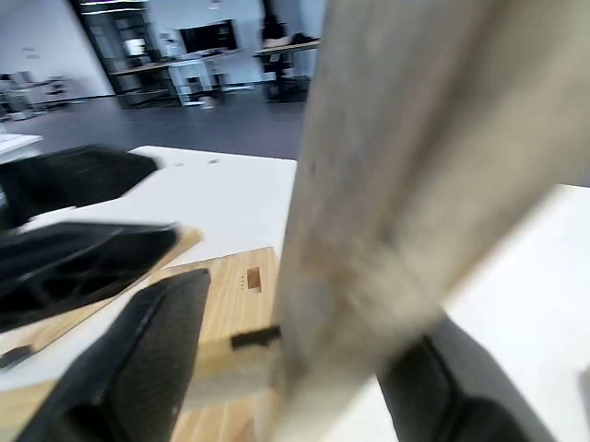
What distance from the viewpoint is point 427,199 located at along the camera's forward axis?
0.048m

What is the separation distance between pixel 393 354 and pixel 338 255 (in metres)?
0.028

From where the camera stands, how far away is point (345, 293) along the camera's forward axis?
61 millimetres

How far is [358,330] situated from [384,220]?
0.087 ft

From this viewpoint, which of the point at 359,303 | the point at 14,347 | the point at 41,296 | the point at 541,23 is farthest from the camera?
the point at 14,347

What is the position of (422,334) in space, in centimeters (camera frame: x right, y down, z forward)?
(2.9, 2.0, 6.2)

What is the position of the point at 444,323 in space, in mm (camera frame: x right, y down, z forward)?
(35, 19, 64)

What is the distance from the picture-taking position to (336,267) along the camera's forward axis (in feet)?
0.207

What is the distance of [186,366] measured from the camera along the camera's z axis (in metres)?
0.078

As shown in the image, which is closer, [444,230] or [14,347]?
[444,230]

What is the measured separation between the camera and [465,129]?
0.142 ft

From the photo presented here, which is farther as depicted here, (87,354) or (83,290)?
(83,290)

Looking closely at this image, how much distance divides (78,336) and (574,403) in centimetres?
41.9

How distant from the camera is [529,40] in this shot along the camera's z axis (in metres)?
0.039

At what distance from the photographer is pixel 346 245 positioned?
59 millimetres

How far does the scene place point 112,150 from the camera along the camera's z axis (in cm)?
15.7

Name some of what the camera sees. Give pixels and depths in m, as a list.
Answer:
- leg (387,184): 0.049 m
